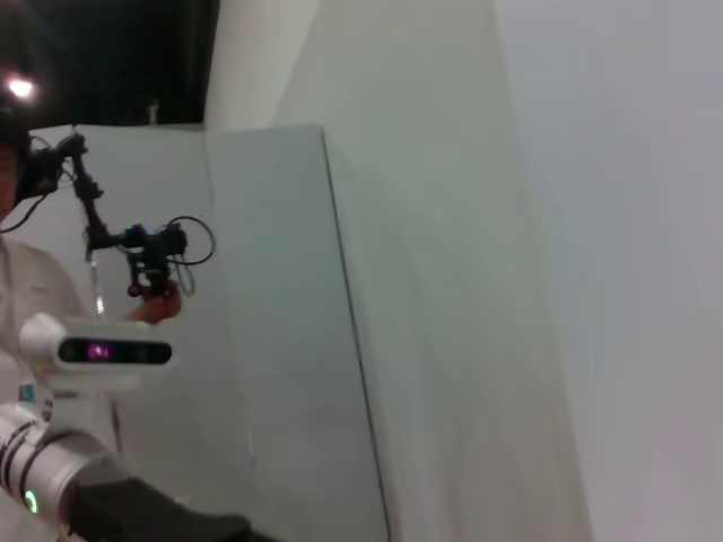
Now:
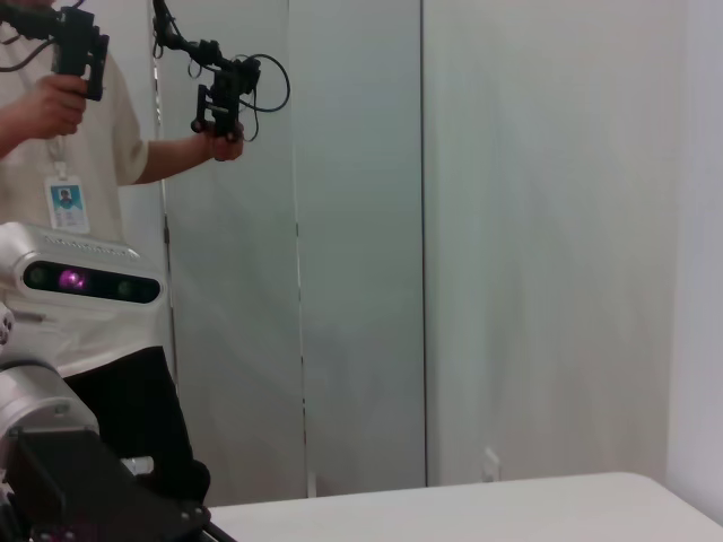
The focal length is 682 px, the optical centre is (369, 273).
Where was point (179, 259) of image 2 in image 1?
[128, 444]
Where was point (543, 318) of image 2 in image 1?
[482, 446]
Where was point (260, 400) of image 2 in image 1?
out of view
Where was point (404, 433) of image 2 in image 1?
out of view
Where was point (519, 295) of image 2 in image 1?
[457, 427]
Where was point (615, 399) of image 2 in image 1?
[555, 510]
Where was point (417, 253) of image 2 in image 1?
[360, 402]
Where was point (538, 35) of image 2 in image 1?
[432, 201]
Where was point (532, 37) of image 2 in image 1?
[428, 203]
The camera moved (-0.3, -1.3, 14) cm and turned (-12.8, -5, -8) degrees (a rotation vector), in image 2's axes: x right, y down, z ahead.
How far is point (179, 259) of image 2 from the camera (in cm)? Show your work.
In image 1: (128, 444)
Lens distortion: small
With the camera's turn undone = (128, 444) rotated by (12.8, 5, 8) degrees = (188, 257)
Shift in x = 188 - 179 = 9 px, too small to triangulate
Depth by eye ~ 201.3 cm
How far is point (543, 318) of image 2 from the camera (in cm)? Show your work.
In image 1: (482, 446)
Lens distortion: small
With the camera's turn undone = (482, 446) rotated by (12.8, 5, 8) degrees = (525, 310)
Shift in x = 525 - 543 = -18 px
Pixels from centre = 525 - 369 = 156 px
Depth = (focal length * move right - pixels from centre * move ahead) / shift = (682 * (-0.3) - 156 * 14) / (-18) = (-204.6 - 2184) / (-18) = -2388.6 / (-18) = 132.7 cm
